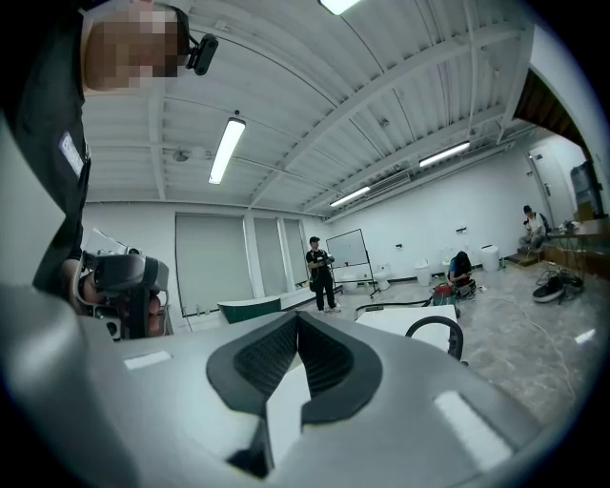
| the point at <208, 309> camera depth (m) | 2.57 |
| the point at <180, 294> depth estimate (m) | 2.28 |
| farther one between the point at <410, 142> and the point at <357, 124> | point at <410, 142> |
| spatial distance the point at <337, 212> to the point at <334, 186> (m) | 1.69 |
| depth gap the point at <334, 186> vs the point at <277, 112> (m) | 2.23 |
